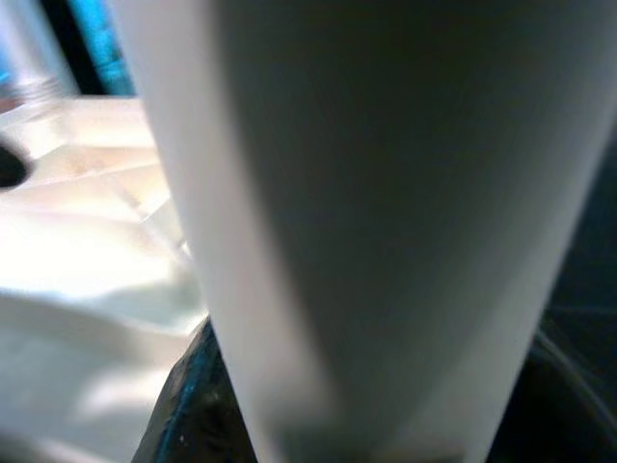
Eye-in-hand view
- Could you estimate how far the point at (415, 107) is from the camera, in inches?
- 1.6 in
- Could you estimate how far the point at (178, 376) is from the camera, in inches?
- 2.4 in
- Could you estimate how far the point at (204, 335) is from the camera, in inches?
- 2.7 in
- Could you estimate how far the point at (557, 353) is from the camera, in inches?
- 2.4 in
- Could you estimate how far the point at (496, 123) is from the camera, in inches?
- 1.7 in
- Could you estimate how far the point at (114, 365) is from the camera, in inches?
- 6.8 in
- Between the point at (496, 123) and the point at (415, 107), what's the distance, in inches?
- 0.4 in
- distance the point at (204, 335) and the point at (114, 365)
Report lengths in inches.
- 5.2 in
